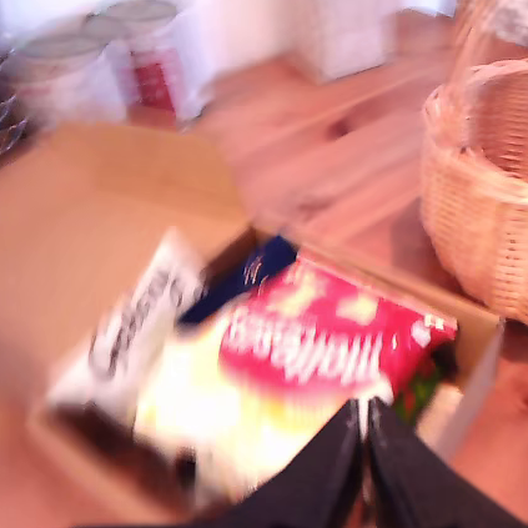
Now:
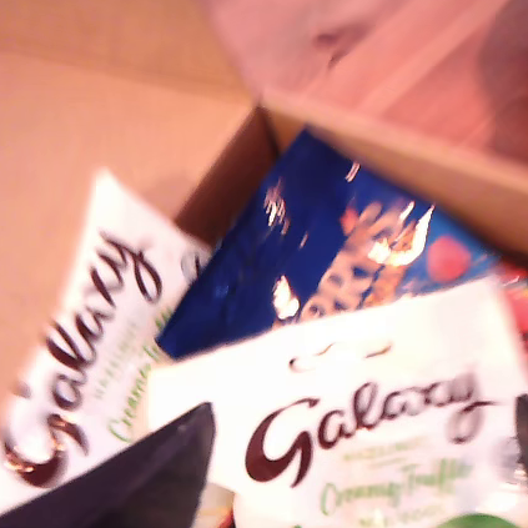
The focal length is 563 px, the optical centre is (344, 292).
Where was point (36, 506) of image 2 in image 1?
on the gripper
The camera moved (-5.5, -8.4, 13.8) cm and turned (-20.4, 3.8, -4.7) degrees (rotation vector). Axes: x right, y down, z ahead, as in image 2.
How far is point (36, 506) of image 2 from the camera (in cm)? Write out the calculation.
Same point in image 1: it moves with the camera, so can't triangulate
Depth ≈ 8.6 cm
